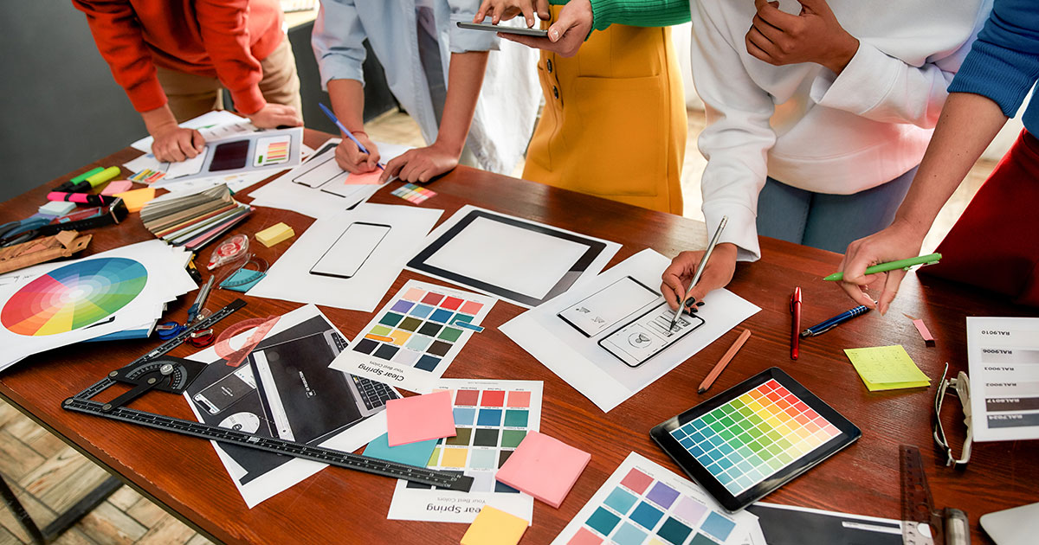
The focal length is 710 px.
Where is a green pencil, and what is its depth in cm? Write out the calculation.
Location: (893, 266)
Edges: (822, 278), (940, 256)
Size in pixels = sqrt((940 - 822)**2 + (278 - 256)**2) = 120 px
Real size ~ 12.2 cm
Distance = focal length * real size / size in pixels = 710 * 12.2 / 120 = 72.2 cm
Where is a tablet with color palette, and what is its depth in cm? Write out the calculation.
Location: (753, 438)
Edges: (664, 451), (847, 419)
Size in pixels = sqrt((847 - 664)**2 + (451 - 419)**2) = 186 px
Real size ~ 17.1 cm
Distance = focal length * real size / size in pixels = 710 * 17.1 / 186 = 65.3 cm
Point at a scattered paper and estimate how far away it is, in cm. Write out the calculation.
Location: (586, 336)
Edges: (524, 349), (757, 307)
Size in pixels = sqrt((757 - 524)**2 + (349 - 307)**2) = 237 px
Real size ~ 25.9 cm
Distance = focal length * real size / size in pixels = 710 * 25.9 / 237 = 77.6 cm
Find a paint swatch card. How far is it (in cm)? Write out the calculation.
Location: (415, 336)
Edges: (346, 372), (489, 297)
Size in pixels = sqrt((489 - 346)**2 + (372 - 297)**2) = 161 px
Real size ~ 18.1 cm
Distance = focal length * real size / size in pixels = 710 * 18.1 / 161 = 79.8 cm
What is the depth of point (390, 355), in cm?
76.9
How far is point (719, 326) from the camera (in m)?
0.78
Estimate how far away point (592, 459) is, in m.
0.65
